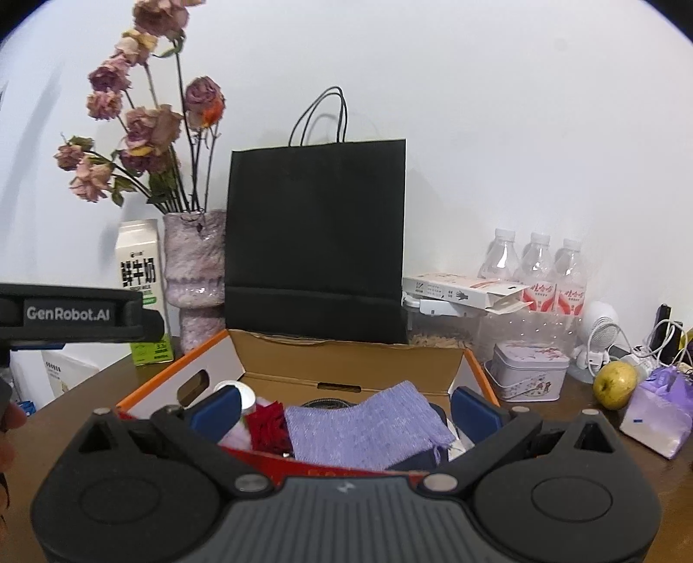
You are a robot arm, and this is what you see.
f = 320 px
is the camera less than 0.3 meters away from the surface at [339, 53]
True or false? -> false
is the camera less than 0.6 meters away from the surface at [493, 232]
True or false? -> true
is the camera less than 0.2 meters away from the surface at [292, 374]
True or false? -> false
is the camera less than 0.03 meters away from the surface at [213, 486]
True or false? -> false
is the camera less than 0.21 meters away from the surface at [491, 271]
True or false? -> false
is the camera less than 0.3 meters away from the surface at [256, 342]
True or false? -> false
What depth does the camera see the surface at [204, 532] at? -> 0.039 meters
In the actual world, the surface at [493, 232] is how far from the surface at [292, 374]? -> 0.372 meters
